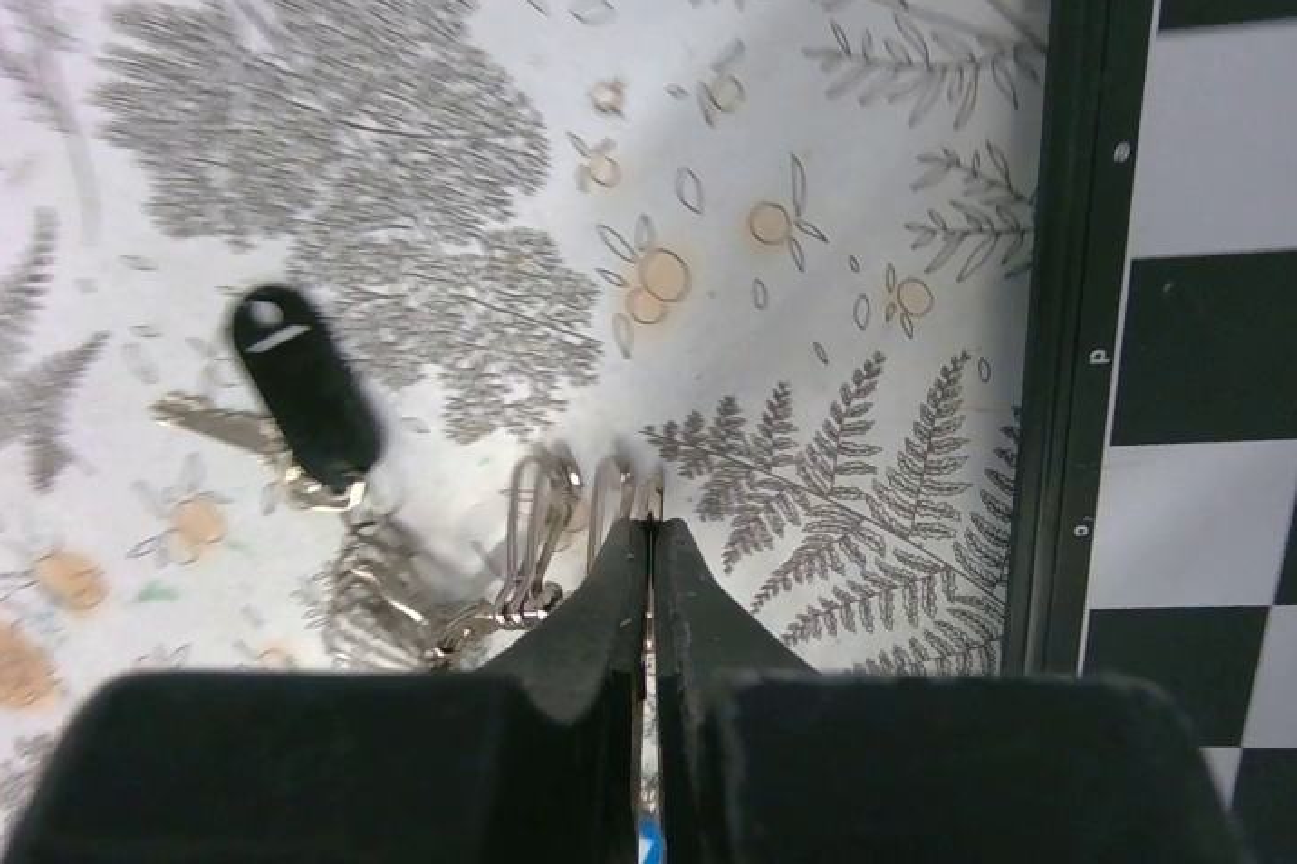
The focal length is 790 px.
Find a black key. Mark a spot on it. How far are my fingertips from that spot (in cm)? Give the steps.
Where the fingertips would meet: pixel (651, 534), depth ≈ 14.9 cm
Black key: pixel (294, 364), depth ≈ 17.8 cm
Forward = object depth − fingertip depth = 17.8 − 14.9 = 2.9 cm
Right of the fingertips ≈ -8.2 cm
Down from the fingertips ≈ -3.5 cm
Distance = √(forward² + right² + down²) = √(2.9² + (-8.2)² + (-3.5)²) = 9.4 cm
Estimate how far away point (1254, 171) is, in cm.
13.2
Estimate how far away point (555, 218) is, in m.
0.164
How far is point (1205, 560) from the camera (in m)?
0.155
